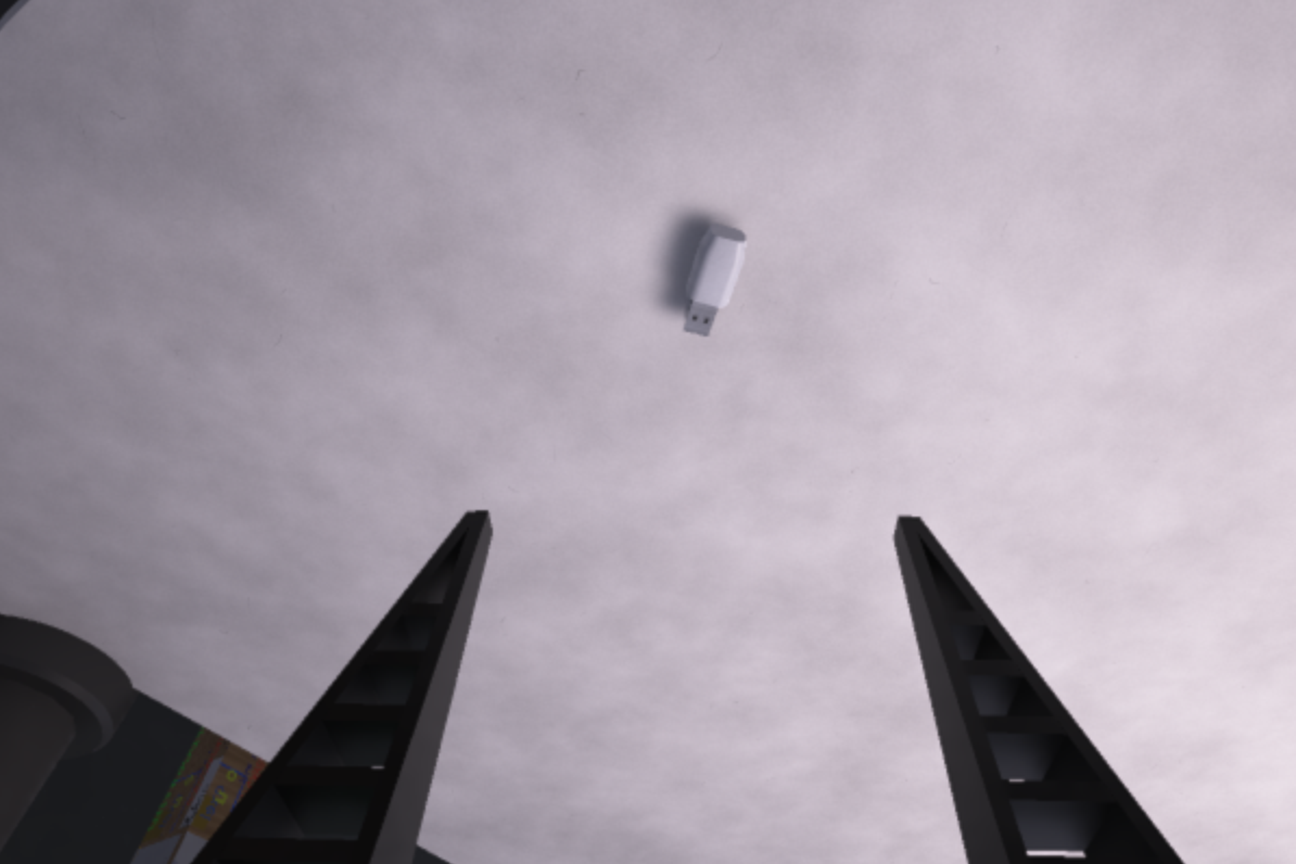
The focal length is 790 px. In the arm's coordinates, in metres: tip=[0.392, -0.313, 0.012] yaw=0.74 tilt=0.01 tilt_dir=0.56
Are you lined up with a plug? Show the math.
Plug: pixel (713, 276)
Where the gripper would land: (691, 259)
Error right in the image ≈ 0.006 m
Error up in the image ≈ 0.000 m
Image right, in the arm's axes = (cos(yaw), sin(yaw)) = (cos(0.74), sin(0.74)) = (0.738, 0.674)
Image up, in the arm's axes = (-sin(yaw), cos(yaw)) = (-0.674, 0.738)
Move = error right × image right + error up × image up = 0.006 × (0.738, 0.674) + 0.000 × (-0.674, 0.738) = (0.004, 0.004) m
New position = tip + move = (0.392, -0.313) + (0.004, 0.004) = (0.396, -0.309) m
Distance to move = √(0.004² + 0.004²) = 0.006 m
Lined up (within 0.02 m)? 0.006 < 0.02, so yes
